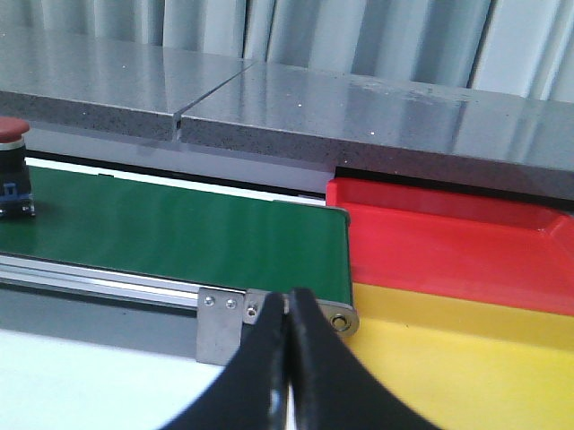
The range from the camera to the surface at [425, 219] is 60.0 cm.
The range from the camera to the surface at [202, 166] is 62.9 cm.
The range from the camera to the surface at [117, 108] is 58.9 cm.
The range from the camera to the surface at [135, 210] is 39.4 cm.
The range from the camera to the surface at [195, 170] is 63.3 cm.
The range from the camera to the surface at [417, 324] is 39.7 cm.
